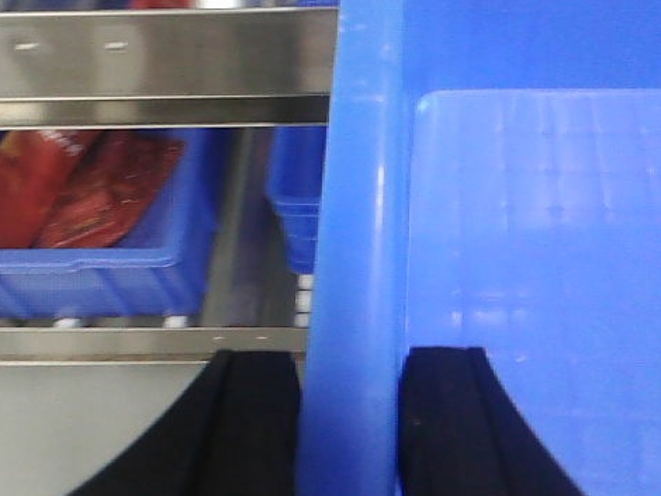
**So how far away from us is the spot at pixel [61, 18] in this picture? Roughly is fine. Tell me briefly.**
About 0.40 m.

**So how far away from us is the spot at pixel [163, 97] in this picture? Roughly is fine. Tell me briefly.**
About 0.44 m.

**So how far away from us is the spot at pixel [56, 462] in this picture? Roughly is fine. Tell me briefly.**
About 1.03 m.

